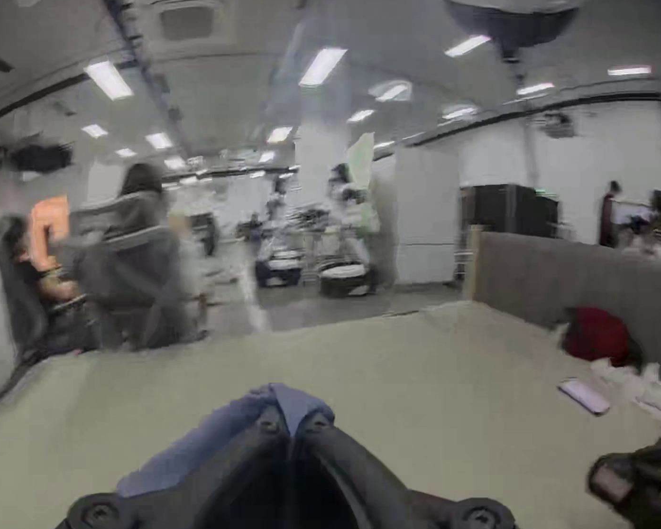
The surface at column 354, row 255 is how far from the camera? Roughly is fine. Roughly 126 in
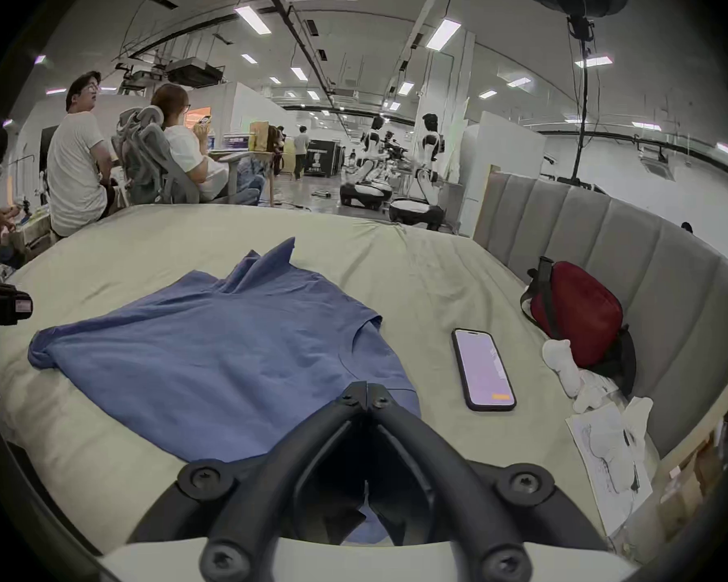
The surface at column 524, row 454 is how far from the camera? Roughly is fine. Roughly 7 in
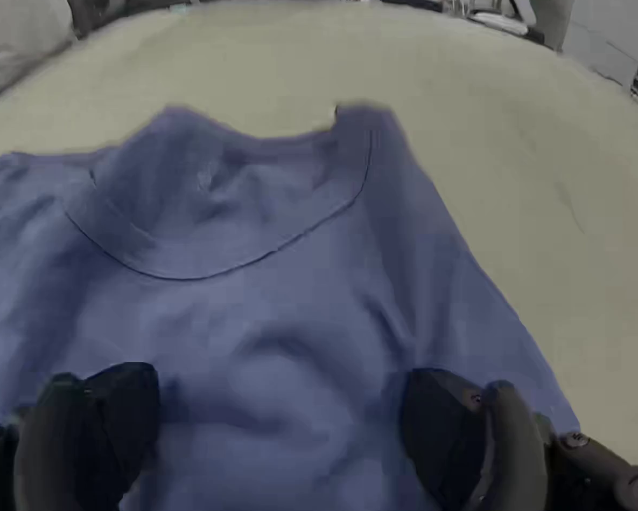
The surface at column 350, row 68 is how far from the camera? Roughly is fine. Roughly 11 in
